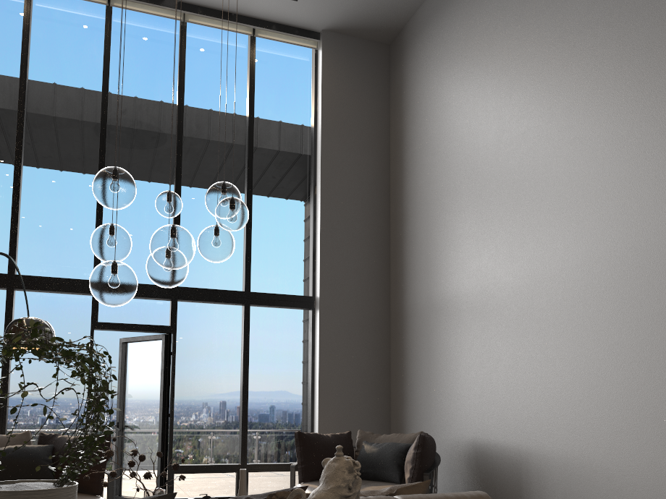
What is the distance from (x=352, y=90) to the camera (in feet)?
28.2

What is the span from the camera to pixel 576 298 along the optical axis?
4.93 metres

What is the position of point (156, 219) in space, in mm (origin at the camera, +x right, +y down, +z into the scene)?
(-2078, -344, 7552)

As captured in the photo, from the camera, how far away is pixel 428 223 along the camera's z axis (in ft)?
24.1

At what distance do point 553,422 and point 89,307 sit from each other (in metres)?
5.01

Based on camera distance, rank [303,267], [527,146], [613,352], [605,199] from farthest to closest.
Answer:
[303,267], [527,146], [605,199], [613,352]

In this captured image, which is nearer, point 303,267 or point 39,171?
point 39,171

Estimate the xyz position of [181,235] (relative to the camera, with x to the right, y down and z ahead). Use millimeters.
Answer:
(-790, -71, 3341)

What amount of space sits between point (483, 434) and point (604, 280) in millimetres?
1963

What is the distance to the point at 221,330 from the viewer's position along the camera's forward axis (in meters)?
7.49

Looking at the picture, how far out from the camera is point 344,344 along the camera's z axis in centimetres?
771

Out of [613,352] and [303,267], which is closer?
[613,352]

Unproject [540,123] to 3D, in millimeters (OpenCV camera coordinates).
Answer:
(1767, -1058, 5660)

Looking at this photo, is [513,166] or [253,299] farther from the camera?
[253,299]

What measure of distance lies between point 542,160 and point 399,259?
8.94 ft

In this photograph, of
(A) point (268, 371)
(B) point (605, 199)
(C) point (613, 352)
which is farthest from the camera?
(A) point (268, 371)

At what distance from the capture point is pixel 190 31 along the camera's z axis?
8.28 metres

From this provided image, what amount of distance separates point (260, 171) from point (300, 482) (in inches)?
156

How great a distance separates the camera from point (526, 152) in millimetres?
5788

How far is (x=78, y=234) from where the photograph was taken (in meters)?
7.20

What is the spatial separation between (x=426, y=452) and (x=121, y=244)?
322 centimetres

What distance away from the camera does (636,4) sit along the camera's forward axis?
4.81 m

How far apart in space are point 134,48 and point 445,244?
4390mm
